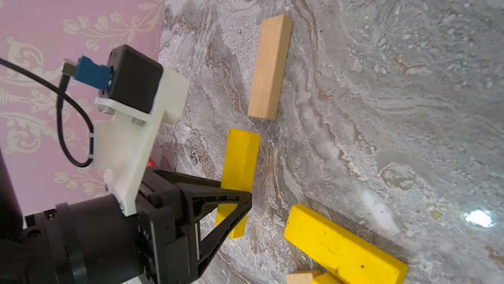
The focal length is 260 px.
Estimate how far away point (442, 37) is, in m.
0.157
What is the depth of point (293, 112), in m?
0.243
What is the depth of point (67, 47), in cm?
46.4
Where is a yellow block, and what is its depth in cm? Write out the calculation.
Pixel: (361, 265)
Edges: (332, 273), (354, 234)
Apparent span = sqrt((354 - 332)**2 + (273 - 234)**2) = 45 px
Physical span ~ 3.1 cm
Distance from the camera = focal length * physical span / apparent span = 260 * 3.1 / 45 = 17.9 cm
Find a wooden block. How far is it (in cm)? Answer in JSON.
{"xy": [275, 38], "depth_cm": 24.3}
